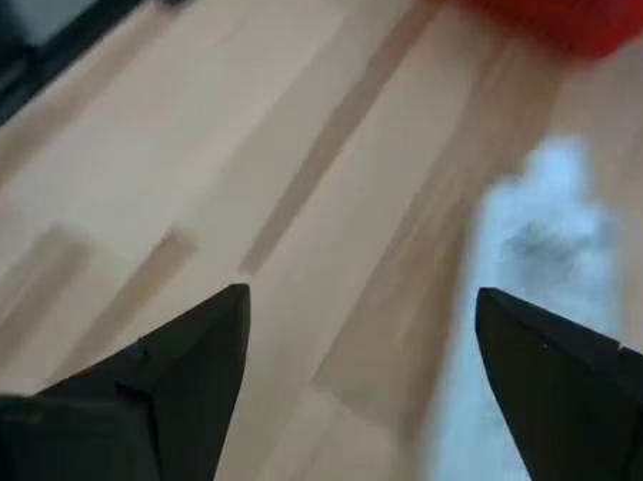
distance left right from fingers to the red basket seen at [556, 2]?
Answer: right: 122 millimetres
Quick check: fingertips to the red basket, along the approach axis, how far?
Answer: 191 millimetres
In the wrist cam view, is the red basket up or down from where the gripper points, and by how much?
Answer: up: 83 millimetres
